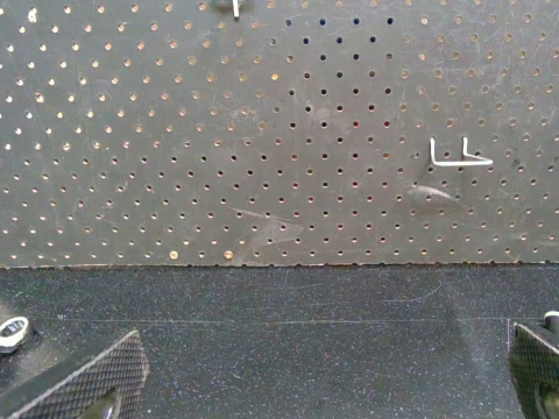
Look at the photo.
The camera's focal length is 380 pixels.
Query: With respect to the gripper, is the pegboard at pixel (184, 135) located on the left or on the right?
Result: left
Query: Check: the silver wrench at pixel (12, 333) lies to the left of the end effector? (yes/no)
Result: Yes
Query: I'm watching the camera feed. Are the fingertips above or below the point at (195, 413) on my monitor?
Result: Above
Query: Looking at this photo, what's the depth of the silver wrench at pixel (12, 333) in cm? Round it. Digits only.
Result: 30
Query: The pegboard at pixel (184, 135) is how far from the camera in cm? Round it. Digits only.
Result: 32
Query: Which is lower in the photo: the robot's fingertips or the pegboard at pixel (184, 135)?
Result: The robot's fingertips
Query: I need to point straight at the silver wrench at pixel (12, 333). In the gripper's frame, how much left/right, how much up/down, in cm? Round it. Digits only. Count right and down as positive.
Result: -25, 14
